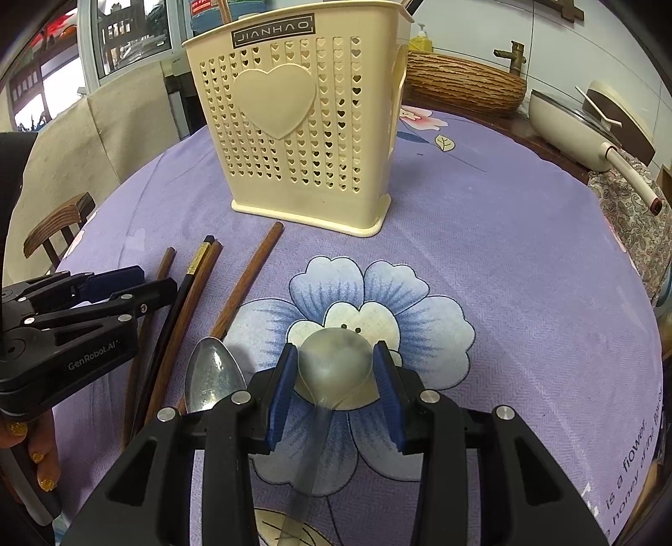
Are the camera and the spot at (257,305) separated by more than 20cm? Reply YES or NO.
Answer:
NO
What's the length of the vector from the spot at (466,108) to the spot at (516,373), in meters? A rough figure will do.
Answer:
Just about 0.68m.
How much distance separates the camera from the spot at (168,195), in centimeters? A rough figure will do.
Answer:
24cm, roughly.
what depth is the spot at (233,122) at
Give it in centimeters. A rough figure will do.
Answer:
It's about 14cm away.
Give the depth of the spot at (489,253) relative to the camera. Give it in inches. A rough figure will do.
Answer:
Depth: 7in.
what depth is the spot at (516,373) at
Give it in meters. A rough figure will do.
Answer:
The camera is 0.11m from the spot at (516,373).
